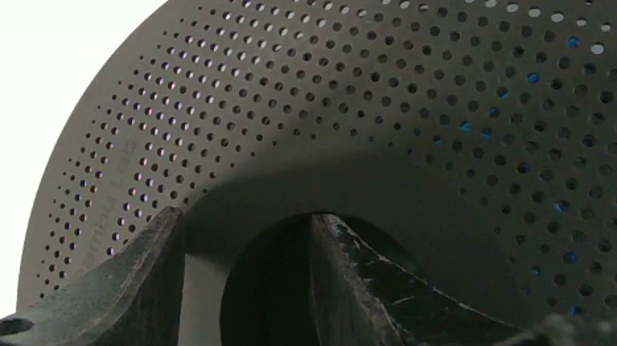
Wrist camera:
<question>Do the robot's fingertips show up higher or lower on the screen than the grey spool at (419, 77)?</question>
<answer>lower</answer>
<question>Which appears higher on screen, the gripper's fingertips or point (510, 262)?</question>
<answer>the gripper's fingertips</answer>
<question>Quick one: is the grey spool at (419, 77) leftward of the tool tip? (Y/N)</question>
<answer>N</answer>
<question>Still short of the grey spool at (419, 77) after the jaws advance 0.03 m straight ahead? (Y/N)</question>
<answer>N</answer>
